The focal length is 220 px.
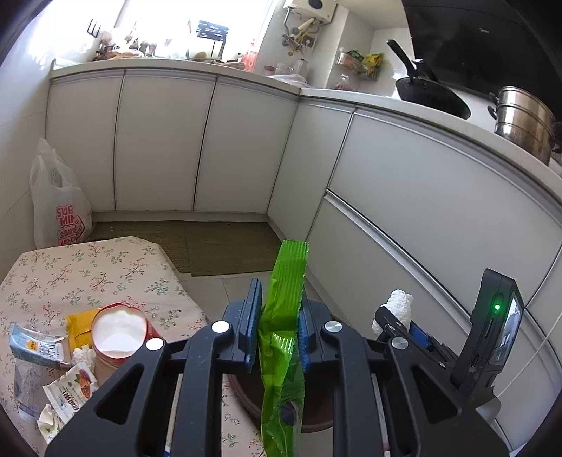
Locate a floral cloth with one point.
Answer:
[88,271]

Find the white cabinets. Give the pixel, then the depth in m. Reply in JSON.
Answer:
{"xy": [246, 158], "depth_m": 0.973}

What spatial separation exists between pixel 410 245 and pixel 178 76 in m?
0.989

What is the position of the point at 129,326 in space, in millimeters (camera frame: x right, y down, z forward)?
(-200, 128, 222)

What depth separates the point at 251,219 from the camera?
3.953 ft

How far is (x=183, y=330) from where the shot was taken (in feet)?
1.076

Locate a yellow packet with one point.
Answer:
(79, 323)

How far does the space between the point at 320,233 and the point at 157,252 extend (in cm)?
56.0

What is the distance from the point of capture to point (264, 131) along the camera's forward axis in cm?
92.8

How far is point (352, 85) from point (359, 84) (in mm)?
120

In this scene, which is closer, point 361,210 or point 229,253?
point 361,210

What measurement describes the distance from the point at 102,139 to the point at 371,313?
3.900 ft

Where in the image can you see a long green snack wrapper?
[286,278]

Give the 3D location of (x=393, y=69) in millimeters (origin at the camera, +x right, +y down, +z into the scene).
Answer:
(733, -1027, 925)

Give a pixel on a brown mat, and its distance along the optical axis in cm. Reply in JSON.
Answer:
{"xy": [225, 246], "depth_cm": 98.6}

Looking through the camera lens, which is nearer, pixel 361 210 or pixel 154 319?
pixel 154 319

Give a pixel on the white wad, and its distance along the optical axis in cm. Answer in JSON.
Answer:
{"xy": [399, 304], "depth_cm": 20.1}

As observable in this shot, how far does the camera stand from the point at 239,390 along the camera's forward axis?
0.796 ft

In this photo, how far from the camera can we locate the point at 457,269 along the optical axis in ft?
1.158

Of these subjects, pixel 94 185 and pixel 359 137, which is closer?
pixel 359 137

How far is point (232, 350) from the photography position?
0.226 ft

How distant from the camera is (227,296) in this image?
0.748 meters

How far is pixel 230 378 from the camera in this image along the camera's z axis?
0.843 ft
